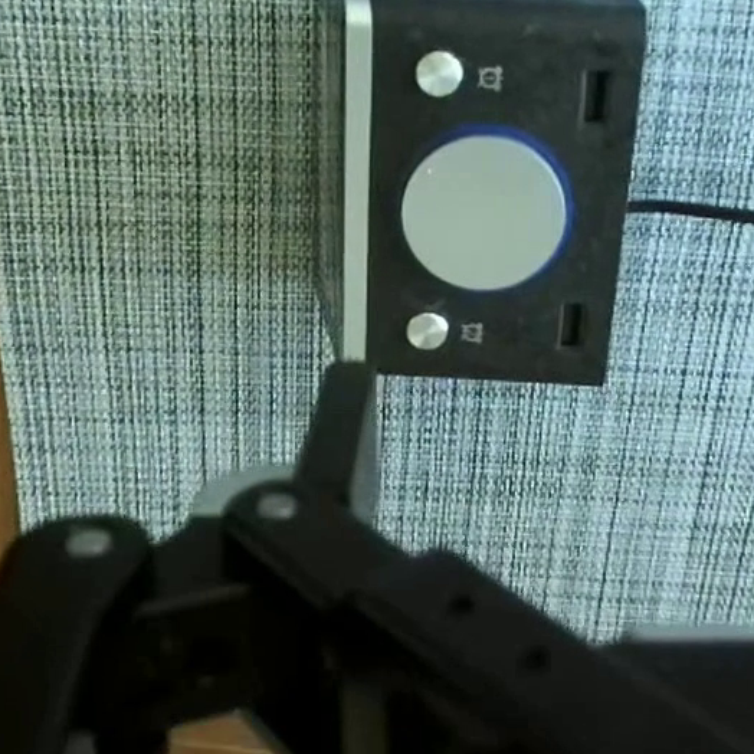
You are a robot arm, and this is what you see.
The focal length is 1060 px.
Input: How wide must the gripper open to fit around the pale round button? Tell me briefly.
Output: The pale round button: about 4.2 centimeters.
Input: Could you work out the distance between the pale round button at (487,210) and the metallic strip at (357,154)? Tell me briefly.
Output: Around 3.5 centimeters, point to point.
Input: Depth to the metallic strip, please. Tell me briefly.
Output: 25.4 centimeters.
Input: At what distance from the camera does the pale round button appear? Tell me briefly.
Output: Estimated at 26.3 centimeters.
